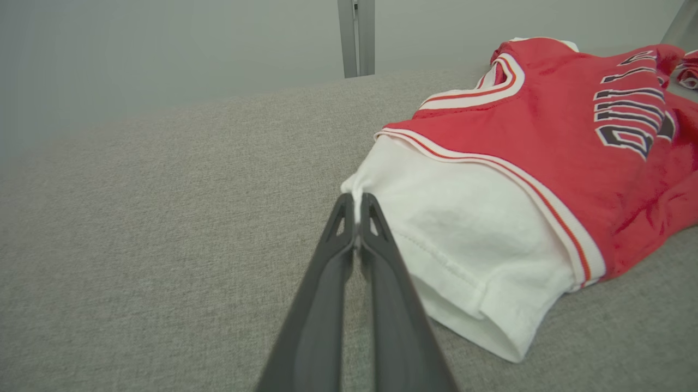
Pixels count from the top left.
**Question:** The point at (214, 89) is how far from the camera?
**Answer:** 24 in

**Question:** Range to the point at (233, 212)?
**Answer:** 7 in

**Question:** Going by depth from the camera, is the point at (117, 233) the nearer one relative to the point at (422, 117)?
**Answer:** yes

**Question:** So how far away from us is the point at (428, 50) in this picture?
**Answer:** 26 in

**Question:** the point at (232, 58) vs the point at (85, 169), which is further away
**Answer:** the point at (232, 58)

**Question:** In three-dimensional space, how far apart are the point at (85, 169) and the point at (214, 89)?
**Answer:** 17 in

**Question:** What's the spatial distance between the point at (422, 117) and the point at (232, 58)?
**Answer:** 21 in

